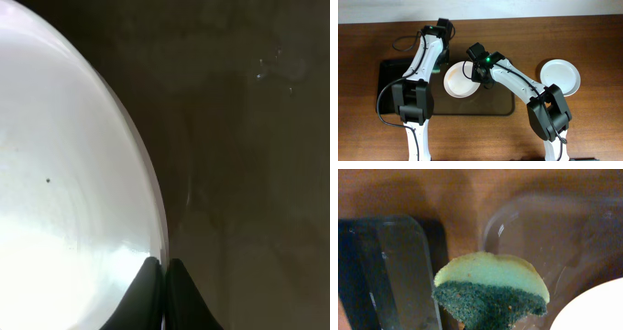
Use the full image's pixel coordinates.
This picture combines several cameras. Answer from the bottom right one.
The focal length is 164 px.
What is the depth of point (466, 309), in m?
0.073
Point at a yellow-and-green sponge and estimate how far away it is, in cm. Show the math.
Pixel: (490, 290)
Edge pixels: (464, 255), (513, 325)
Size in the image = √((513 − 464)² + (325 − 255)²) = 85 px
True size ≈ 4.1 cm
Distance from the camera = focal length × true size ÷ size in the image = 164 × 4.1 ÷ 85 = 7.9 cm
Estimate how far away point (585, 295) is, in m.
0.151
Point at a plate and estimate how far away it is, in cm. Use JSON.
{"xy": [604, 318], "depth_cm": 15.3}
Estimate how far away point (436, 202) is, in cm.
18.6
